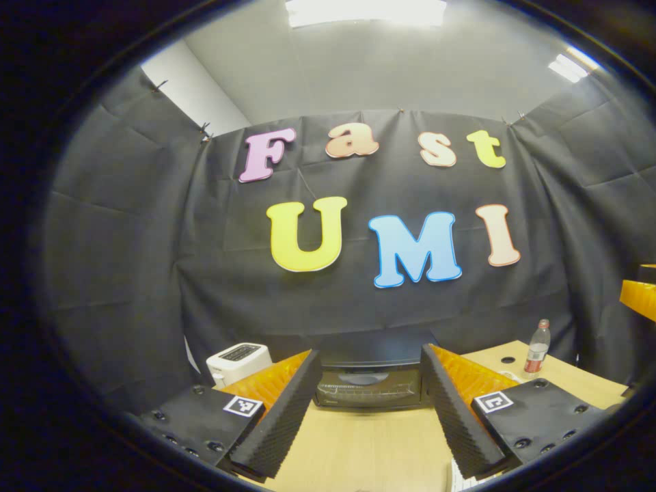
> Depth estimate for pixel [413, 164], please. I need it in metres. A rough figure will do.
It's 0.93 metres away.
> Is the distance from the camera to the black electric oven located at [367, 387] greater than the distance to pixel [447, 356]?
Yes.
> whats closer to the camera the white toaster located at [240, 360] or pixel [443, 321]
The white toaster located at [240, 360], I think.
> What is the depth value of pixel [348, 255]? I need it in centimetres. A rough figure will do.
It's roughly 88 centimetres from the lens.
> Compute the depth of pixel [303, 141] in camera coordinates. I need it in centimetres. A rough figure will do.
The depth is 106 centimetres.
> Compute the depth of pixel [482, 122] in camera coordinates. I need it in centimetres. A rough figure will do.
94 centimetres.
